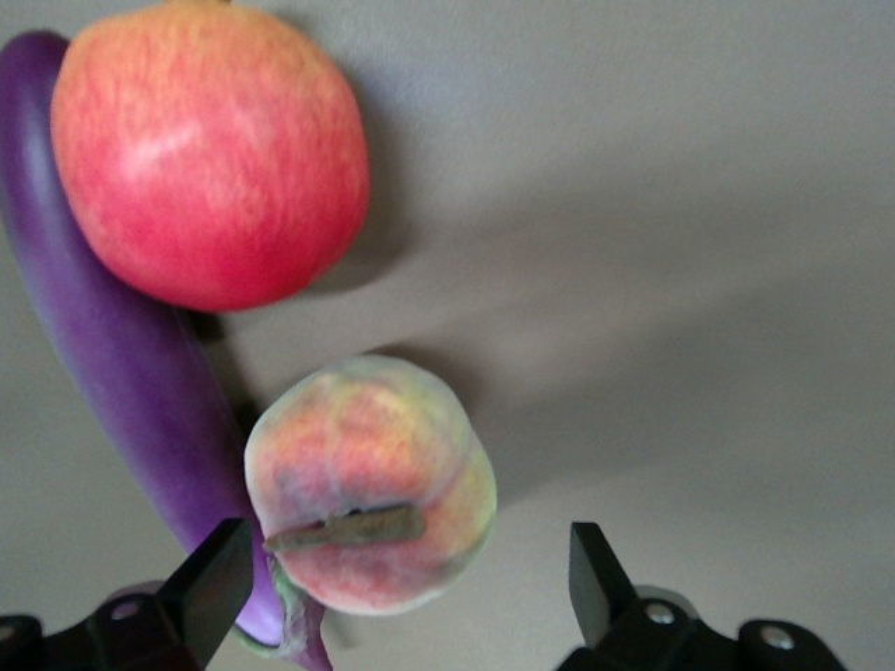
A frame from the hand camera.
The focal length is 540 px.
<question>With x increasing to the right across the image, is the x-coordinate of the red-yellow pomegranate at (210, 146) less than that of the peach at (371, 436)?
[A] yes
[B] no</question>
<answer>A</answer>
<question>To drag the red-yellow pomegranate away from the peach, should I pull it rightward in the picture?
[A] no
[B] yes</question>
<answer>A</answer>
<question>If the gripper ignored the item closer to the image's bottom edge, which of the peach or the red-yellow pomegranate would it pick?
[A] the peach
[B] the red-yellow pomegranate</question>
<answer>B</answer>
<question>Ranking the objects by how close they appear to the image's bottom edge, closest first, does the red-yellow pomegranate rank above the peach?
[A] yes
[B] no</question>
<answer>B</answer>
